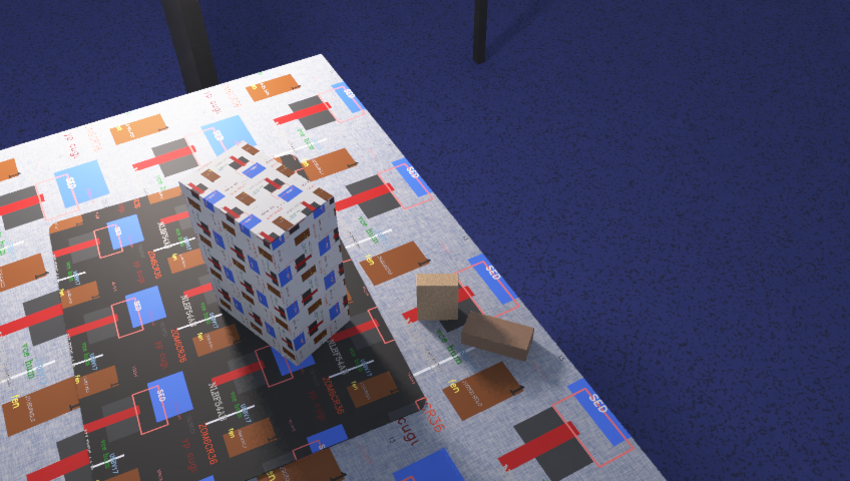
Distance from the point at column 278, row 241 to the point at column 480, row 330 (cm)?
32.8 cm

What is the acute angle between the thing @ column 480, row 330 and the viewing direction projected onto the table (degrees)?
69 degrees

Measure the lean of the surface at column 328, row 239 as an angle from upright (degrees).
0 degrees

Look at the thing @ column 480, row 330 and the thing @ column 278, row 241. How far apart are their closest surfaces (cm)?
16.4 cm

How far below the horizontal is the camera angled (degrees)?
46 degrees

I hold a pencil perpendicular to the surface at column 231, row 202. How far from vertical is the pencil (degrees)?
0 degrees

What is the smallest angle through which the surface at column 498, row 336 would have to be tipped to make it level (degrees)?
1 degree

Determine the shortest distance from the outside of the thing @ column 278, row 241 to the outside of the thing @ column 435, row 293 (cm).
9.7 cm

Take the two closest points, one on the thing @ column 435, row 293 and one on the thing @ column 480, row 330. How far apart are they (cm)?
1.7 cm

